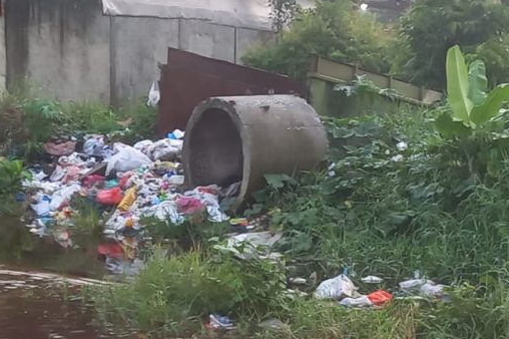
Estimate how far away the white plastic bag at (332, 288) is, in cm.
534.0
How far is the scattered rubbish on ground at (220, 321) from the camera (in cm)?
478.5
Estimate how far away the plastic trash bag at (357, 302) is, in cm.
510.2
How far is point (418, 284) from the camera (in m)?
5.367
